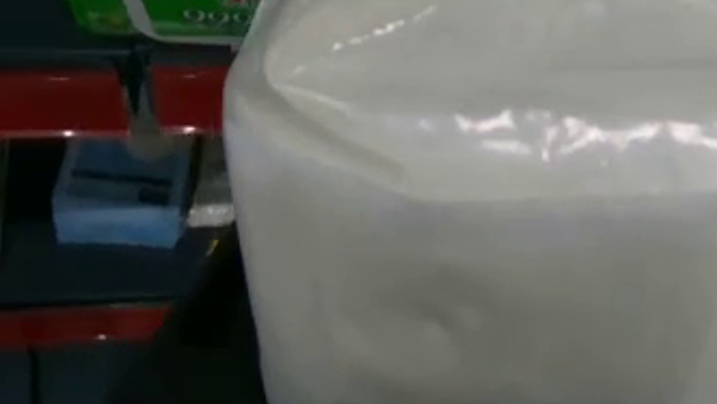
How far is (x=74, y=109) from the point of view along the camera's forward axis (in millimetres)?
394

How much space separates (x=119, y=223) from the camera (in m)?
0.767

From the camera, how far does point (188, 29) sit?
0.344 metres

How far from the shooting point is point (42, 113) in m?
0.395

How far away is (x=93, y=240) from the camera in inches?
30.75

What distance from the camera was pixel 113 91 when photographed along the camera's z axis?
1.272 ft

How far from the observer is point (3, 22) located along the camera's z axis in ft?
1.267

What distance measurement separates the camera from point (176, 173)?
0.776 metres
